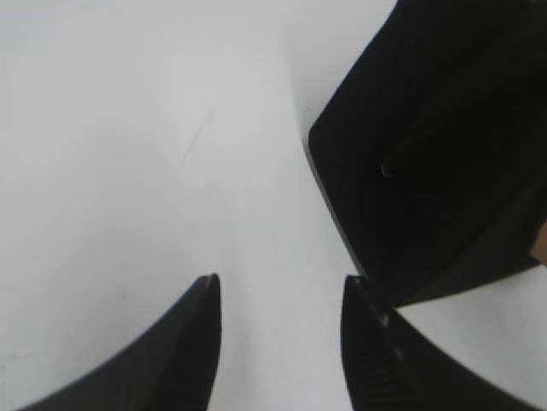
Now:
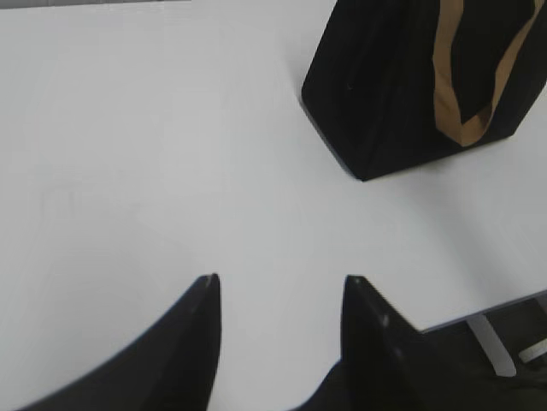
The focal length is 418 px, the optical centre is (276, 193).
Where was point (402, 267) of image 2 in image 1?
out of view
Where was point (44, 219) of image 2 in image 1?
out of view
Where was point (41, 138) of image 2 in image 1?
out of view
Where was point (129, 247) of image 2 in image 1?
out of view
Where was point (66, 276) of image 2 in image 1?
out of view
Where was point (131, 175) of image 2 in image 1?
out of view
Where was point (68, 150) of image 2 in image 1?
out of view
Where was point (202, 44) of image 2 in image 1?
[96, 57]
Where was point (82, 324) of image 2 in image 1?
out of view
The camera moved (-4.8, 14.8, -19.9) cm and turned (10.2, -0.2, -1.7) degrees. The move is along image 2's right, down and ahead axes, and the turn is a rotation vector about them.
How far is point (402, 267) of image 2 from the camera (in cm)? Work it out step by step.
In image 1: out of view, so can't triangulate
Estimated depth ≈ 39.7 cm
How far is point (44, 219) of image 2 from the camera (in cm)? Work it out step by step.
In image 1: out of view, so can't triangulate
Estimated depth ≈ 37.8 cm
